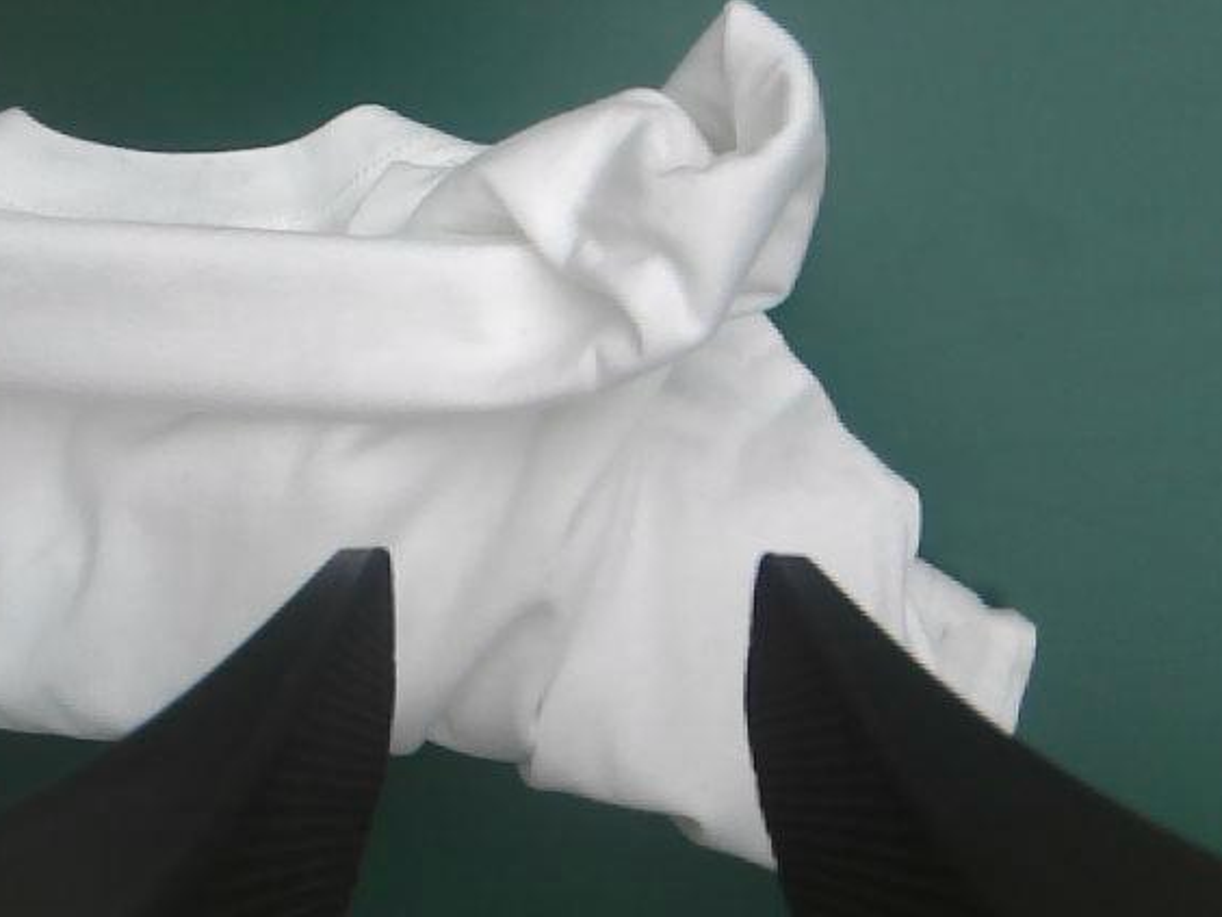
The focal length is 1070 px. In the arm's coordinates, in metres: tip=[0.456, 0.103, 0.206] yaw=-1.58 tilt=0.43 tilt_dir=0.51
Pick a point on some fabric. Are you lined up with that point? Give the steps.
Fabric: at (167, 376)
Going straight down, the gripper lands at: (675, 503)
Error right in the image: about -0.093 m
Error up in the image: about 0.025 m
Image right, in the arm's axes = (cos(yaw), sin(yaw)) = (cos(-1.58), sin(-1.58)) = (-0.009, -1.000)
Image up, in the arm's axes = (-sin(yaw), cos(yaw)) = (1.000, -0.009)
Move = error right * image right + error up * image up = -0.093 * (-0.009, -1.000) + 0.025 * (1.000, -0.009) = (0.026, 0.093) m
New position = tip + move = (0.456, 0.103) + (0.026, 0.093) = (0.482, 0.196) m
Distance to move = sqrt(0.026^2 + 0.093^2) = 0.097 m
Lined up (within 0.02 m)? 0.097 >= 0.02, so no
